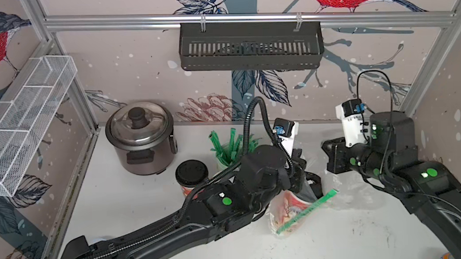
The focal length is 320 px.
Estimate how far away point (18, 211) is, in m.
0.868
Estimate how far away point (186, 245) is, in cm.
49.7
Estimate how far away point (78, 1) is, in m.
0.927
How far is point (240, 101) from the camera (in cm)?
122.0
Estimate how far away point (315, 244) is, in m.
0.924
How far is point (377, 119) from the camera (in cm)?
55.8
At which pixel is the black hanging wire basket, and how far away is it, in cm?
(257, 45), 108.1 cm
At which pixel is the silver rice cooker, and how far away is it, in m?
(142, 138), 0.938 m
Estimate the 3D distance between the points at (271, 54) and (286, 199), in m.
0.527
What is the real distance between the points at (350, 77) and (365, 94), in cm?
10.6
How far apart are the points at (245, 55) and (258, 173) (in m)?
0.667
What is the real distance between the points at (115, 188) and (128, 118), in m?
0.251
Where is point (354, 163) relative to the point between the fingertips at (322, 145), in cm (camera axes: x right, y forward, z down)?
2.9, -12.1, 3.7
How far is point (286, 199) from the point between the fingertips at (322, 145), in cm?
15.5
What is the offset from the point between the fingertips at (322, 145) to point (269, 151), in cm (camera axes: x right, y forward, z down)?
-14.9, -21.0, 1.4
